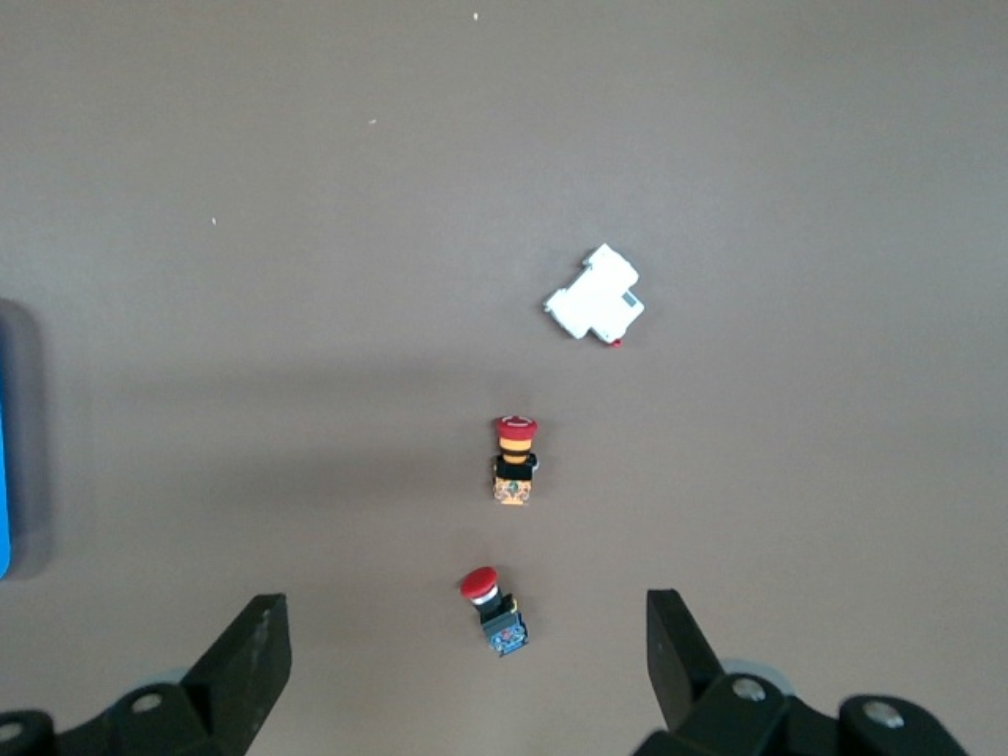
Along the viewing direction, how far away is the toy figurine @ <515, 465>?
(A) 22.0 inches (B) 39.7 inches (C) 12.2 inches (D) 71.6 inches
A
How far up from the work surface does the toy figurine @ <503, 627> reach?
1.1 inches
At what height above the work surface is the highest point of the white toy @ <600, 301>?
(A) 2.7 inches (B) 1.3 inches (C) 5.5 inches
B
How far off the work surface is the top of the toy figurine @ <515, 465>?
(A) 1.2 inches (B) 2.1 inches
A
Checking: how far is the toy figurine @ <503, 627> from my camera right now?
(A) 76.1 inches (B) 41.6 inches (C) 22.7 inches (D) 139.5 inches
C
